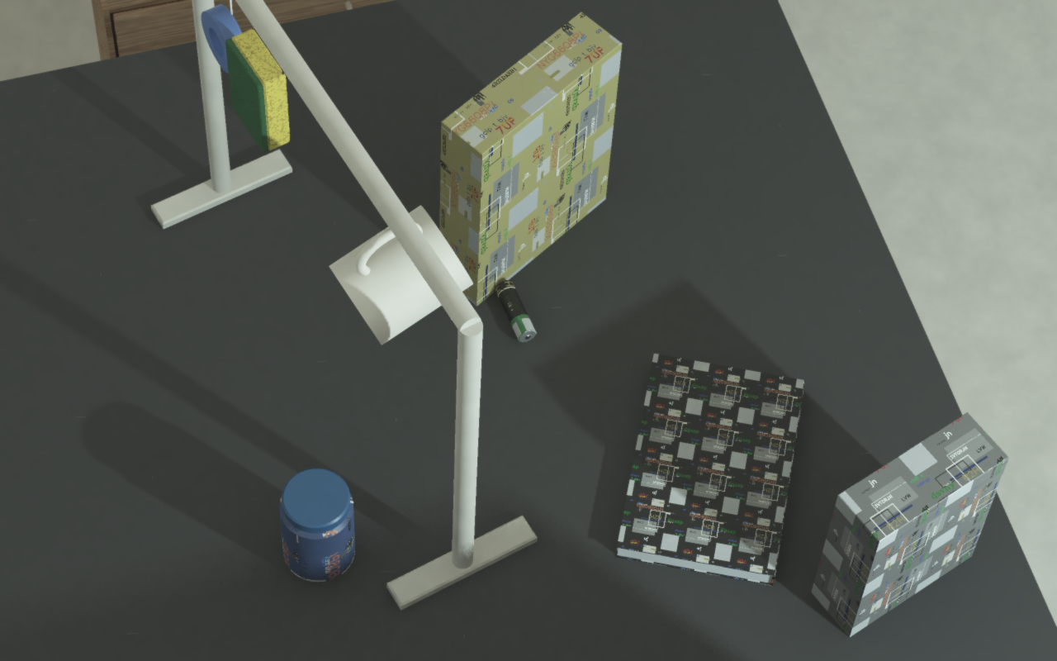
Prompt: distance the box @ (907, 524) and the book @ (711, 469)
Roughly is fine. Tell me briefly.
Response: The distance is about 0.3 m.

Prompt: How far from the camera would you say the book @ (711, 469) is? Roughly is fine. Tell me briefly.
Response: Looks like 2.8 m.

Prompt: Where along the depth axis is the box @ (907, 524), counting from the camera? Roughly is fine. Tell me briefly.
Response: About 2.5 m.

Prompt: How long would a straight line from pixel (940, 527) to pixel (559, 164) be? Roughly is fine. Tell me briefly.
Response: Looks like 0.6 m.

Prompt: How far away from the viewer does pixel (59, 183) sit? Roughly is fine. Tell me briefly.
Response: That's 3.0 m.

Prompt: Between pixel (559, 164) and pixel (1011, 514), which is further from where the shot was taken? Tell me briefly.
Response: It's pixel (1011, 514).

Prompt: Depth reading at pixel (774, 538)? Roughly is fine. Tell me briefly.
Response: I'd say 2.7 m.

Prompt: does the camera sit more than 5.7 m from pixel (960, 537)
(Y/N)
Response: N

